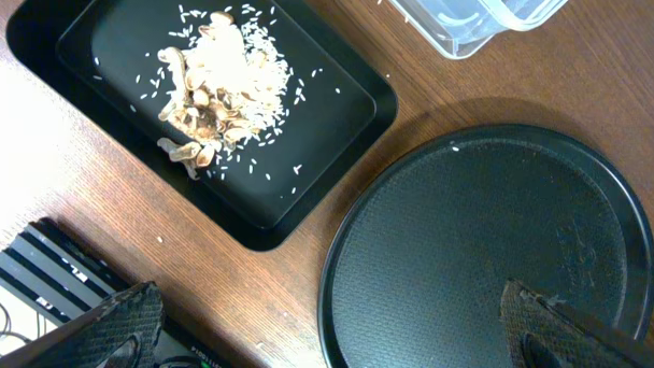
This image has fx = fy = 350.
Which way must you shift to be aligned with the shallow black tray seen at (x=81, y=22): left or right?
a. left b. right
a. left

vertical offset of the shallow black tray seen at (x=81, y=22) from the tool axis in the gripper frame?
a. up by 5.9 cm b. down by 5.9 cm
a. up by 5.9 cm

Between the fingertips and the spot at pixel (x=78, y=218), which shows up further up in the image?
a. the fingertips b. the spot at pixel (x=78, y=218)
b. the spot at pixel (x=78, y=218)

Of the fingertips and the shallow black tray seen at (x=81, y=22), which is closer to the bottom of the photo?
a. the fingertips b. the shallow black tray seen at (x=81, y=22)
a. the fingertips

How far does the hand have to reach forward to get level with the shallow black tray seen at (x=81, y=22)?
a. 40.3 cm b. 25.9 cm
b. 25.9 cm

